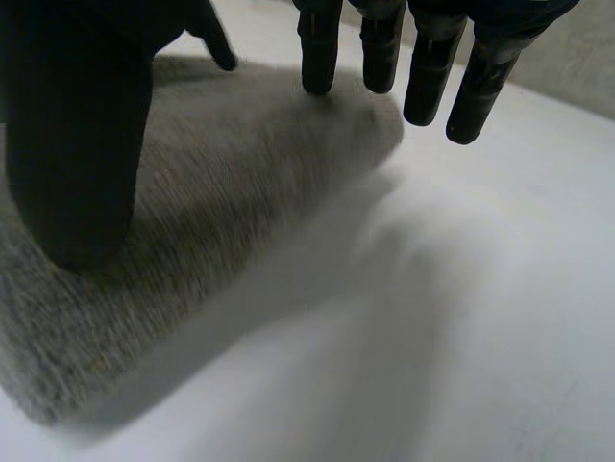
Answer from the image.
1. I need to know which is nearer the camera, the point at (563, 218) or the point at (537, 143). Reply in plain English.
Weighing the point at (563, 218) against the point at (537, 143) for camera distance, the nearer is the point at (563, 218).
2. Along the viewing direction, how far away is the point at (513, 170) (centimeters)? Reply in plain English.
In camera coordinates, the point at (513, 170) has a depth of 31.4 cm.
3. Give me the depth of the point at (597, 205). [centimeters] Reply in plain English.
From the lens, the point at (597, 205) is about 29.3 cm away.
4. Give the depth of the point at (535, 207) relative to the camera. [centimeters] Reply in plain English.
Relative to the camera, the point at (535, 207) sits at a depth of 27.4 cm.
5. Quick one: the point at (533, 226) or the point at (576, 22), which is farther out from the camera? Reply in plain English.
In this photo, of the point at (576, 22) and the point at (533, 226), the more distant one is the point at (576, 22).
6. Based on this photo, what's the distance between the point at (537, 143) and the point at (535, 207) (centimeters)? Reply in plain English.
Going straight from the point at (537, 143) to the point at (535, 207) covers 14.1 cm.
